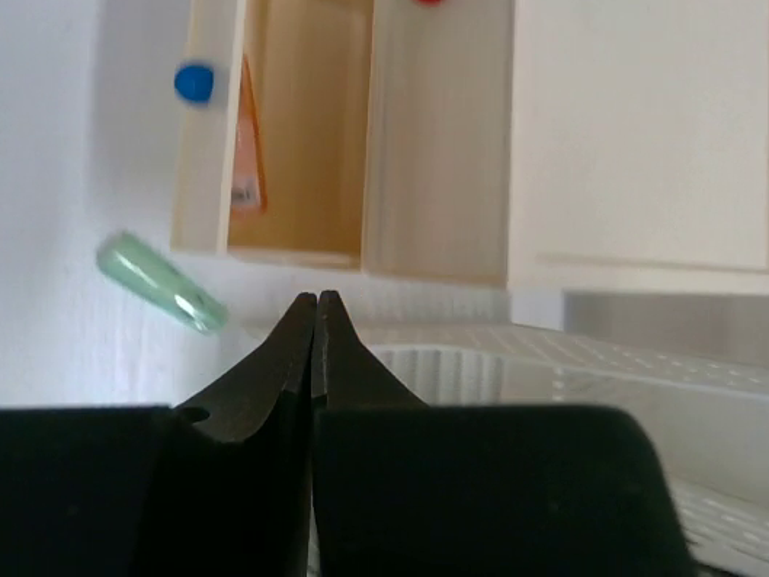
<question>If the blue knob must leave the photo by the nearest side, which way does it travel, right or left?</question>
<answer>left</answer>
<question>Suppose the planner flips the frame vertically. Which side, left or right, holds the blue knob?</question>
<answer>left</answer>
